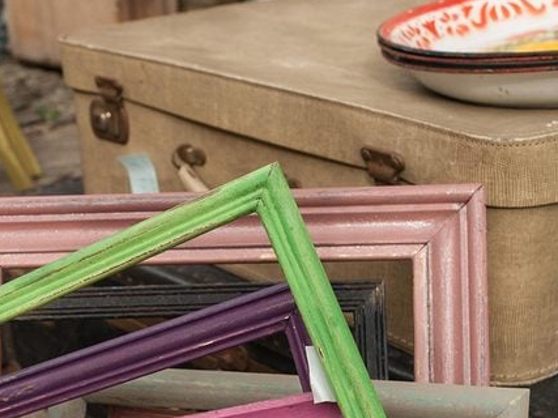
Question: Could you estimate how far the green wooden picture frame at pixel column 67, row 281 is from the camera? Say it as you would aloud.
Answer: eighty-six centimetres

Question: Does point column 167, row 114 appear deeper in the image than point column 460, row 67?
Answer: yes

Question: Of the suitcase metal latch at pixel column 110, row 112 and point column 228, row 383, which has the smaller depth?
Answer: point column 228, row 383

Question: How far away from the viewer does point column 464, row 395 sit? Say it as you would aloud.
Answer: one hundred centimetres

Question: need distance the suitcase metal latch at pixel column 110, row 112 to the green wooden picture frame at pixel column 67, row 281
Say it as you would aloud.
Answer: sixty-eight centimetres

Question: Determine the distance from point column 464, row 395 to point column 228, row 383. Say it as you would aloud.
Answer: fifteen centimetres

